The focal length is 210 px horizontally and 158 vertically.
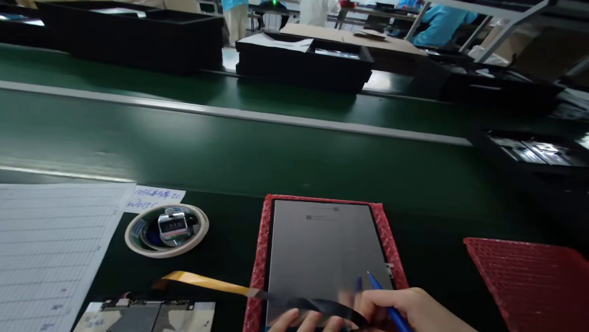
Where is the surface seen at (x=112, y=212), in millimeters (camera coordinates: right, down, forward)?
(-269, 90, 291)

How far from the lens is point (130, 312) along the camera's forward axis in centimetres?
18.9

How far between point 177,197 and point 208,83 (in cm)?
81.8

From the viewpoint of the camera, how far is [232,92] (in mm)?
952

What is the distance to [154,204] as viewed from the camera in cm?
31.2

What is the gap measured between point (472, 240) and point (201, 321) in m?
0.411

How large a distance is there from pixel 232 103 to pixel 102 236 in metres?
0.813

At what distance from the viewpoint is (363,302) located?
199 mm

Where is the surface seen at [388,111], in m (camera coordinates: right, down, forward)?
(0.581, -0.442, 1.443)

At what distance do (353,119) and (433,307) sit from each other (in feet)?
5.048

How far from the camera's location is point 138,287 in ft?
0.686

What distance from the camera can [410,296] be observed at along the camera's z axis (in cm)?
18.7

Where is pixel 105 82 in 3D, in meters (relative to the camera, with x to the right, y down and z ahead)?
(-0.686, -0.394, 0.799)

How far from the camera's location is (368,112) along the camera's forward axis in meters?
1.507

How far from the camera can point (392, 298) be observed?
0.621 feet

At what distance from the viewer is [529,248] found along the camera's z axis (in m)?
0.340
